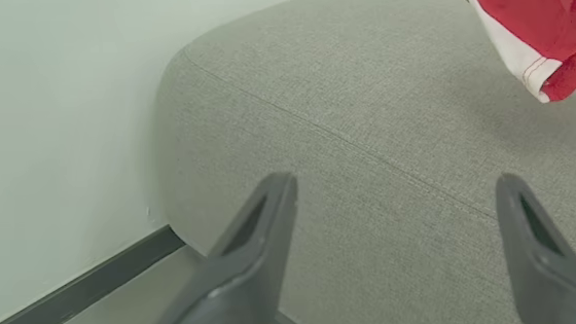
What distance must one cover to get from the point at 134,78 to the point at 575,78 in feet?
1.556

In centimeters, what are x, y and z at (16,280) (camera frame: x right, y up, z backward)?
(-29.7, -13.3, -61.9)

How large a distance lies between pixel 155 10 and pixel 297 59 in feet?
0.651

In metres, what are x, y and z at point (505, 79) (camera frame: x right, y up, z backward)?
(0.194, 0.074, -0.423)

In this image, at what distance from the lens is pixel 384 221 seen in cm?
37.9

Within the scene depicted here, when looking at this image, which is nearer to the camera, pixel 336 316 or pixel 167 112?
pixel 336 316

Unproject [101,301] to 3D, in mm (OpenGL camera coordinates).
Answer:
(-232, -179, -689)

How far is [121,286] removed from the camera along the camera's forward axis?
706mm

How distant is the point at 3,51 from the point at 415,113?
14.75 inches

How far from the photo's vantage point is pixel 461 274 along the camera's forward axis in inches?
13.40

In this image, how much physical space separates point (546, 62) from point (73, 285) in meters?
0.606

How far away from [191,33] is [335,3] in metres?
0.178

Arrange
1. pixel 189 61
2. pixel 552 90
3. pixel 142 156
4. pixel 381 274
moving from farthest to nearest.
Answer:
pixel 142 156, pixel 189 61, pixel 381 274, pixel 552 90

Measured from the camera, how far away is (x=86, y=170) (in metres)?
0.620

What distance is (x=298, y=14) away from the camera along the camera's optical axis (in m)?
0.552

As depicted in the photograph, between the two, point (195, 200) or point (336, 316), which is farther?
point (195, 200)

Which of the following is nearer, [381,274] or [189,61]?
[381,274]

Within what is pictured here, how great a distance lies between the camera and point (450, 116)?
391 millimetres

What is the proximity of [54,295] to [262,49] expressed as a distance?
401 mm

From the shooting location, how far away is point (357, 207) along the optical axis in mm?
394

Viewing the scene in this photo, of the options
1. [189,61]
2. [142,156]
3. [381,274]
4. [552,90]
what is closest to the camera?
[552,90]

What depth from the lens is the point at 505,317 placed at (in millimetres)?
322

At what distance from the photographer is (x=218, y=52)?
20.50 inches
